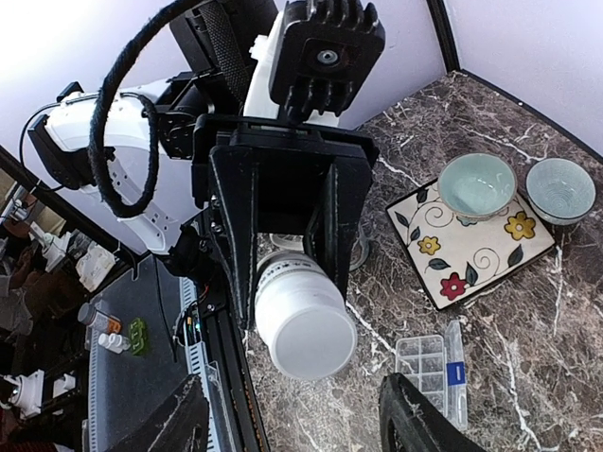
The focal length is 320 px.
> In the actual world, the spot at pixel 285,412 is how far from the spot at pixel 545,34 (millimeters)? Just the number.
754
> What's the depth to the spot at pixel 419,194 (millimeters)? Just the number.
523
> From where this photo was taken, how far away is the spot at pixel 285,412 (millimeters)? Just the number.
426
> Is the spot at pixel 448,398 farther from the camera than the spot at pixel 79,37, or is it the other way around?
spot at pixel 79,37
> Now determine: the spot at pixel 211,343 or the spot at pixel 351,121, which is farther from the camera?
spot at pixel 351,121
